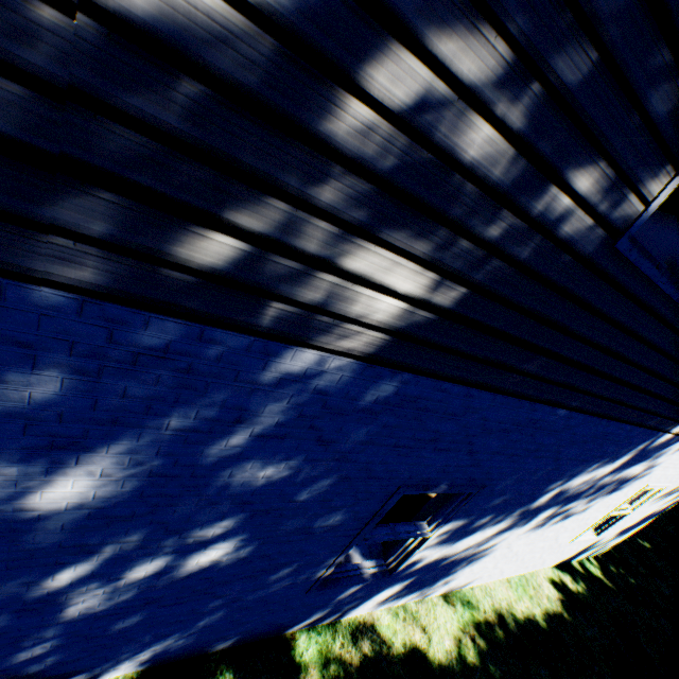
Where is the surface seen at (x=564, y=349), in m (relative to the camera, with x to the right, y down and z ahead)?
(1.38, 0.06, 2.08)

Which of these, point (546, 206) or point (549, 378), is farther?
point (549, 378)

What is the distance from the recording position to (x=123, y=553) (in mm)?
1839

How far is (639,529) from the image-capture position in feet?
31.4

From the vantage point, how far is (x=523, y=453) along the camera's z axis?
2.82 metres

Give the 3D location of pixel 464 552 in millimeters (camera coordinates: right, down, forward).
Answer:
(1464, 2498, 3986)

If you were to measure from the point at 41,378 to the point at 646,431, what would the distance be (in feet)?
16.1

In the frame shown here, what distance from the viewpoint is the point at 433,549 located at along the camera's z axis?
3541 millimetres

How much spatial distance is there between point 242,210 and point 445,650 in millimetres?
5603

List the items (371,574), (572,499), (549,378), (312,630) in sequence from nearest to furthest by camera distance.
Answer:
(549,378) < (371,574) < (312,630) < (572,499)

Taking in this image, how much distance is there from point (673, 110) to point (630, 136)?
185mm

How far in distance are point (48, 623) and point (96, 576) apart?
20.7 inches

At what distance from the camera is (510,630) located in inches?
194

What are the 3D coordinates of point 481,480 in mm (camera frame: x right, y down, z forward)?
(1195, 1186, 2863)

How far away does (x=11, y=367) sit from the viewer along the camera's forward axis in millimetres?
1072

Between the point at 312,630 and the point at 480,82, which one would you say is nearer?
the point at 480,82

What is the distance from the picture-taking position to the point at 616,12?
1035 mm

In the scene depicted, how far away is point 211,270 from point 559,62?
1.28 m

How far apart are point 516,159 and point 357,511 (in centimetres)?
232

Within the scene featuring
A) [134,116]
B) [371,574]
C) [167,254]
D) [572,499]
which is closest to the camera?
[134,116]

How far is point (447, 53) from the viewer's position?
3.13 ft

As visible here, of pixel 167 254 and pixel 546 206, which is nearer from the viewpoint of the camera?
pixel 167 254

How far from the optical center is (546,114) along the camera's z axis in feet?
3.79
